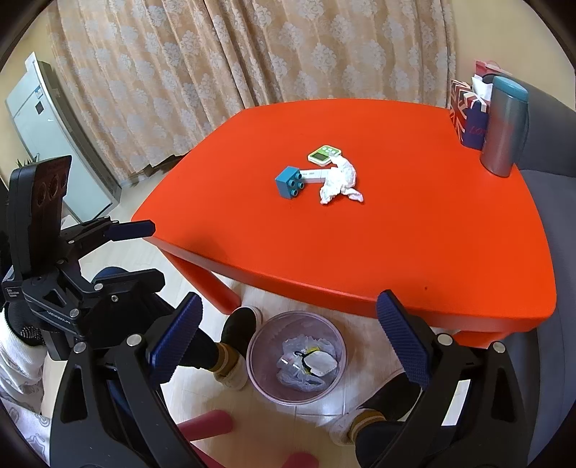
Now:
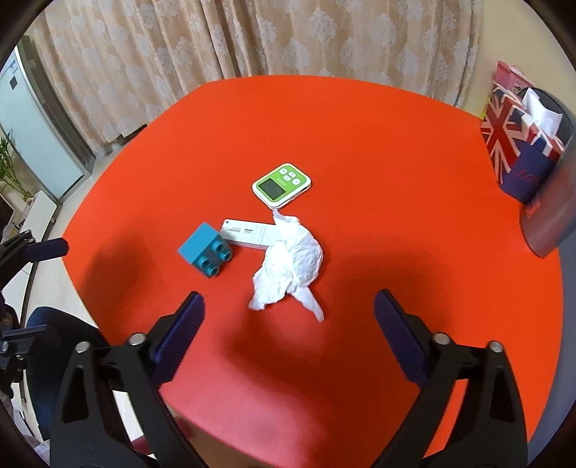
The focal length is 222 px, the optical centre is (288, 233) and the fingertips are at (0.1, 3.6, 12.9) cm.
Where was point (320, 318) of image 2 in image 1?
[361, 199]
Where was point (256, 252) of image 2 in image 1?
[317, 184]
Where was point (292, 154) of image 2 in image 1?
[327, 141]
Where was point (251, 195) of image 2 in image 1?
[307, 161]
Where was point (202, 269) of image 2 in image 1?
[290, 188]
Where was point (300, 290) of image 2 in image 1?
[347, 188]
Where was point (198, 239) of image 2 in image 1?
[287, 172]
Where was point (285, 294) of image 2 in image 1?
[339, 192]
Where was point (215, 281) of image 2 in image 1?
[295, 200]
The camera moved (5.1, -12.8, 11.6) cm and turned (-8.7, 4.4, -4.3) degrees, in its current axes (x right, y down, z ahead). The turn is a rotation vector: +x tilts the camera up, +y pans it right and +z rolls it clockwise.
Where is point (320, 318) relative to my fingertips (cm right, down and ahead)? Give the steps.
Match in image 1: (361, 199)
Lens distortion: small
Corrected for the turn = (361, 199) rotated by (8.7, -4.4, 4.3) degrees = (348, 170)
Disparity in y = 170 − 318 = -148 px
Pixels from centre = 170 − 233 = -63 px
Depth = (focal length × move down − pixels from centre × move ahead) ÷ disparity = (222 × (-12.8) − (-63) × 11.6) ÷ (-148) = (-2841.6 − (-730.8)) ÷ (-148) = -2110.8 ÷ (-148) = 14.3 cm
Right of the camera ≈ 2.3 cm
Down from the camera ≈ 5.9 cm
From the fingertips = (right, down, depth) − fingertips = (2.3, 5.9, 14.3) − (0.1, 3.6, 12.9) = (2.2, 2.3, 1.4) cm
Between the fingers? no
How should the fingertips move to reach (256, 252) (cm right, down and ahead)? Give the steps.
Match in image 1: (317, 184)
Lens distortion: small
Corrected for the turn = (317, 184) rotated by (8.7, -4.4, 4.3) degrees = (306, 150)
Disparity in y = 150 − 252 = -102 px
Pixels from centre = 150 − 233 = -83 px
Depth = (focal length × move down − pixels from centre × move ahead) ÷ disparity = (222 × (-12.8) − (-83) × 11.6) ÷ (-102) = (-2841.6 − (-962.8)) ÷ (-102) = -1878.8 ÷ (-102) = 18.4 cm
Right of the camera = (x − centre x) × depth ÷ focal length = (256 − 288) × 18.4 ÷ 222 = -2.7 cm
Down from the camera = (y − centre y) × depth ÷ focal length = (252 − 233) × 18.4 ÷ 222 = 1.6 cm
From the fingertips = (right, down, depth) − fingertips = (-2.7, 1.6, 18.4) − (0.1, 3.6, 12.9) = (-2.8, -2.0, 5.5) cm
Between the fingers? no
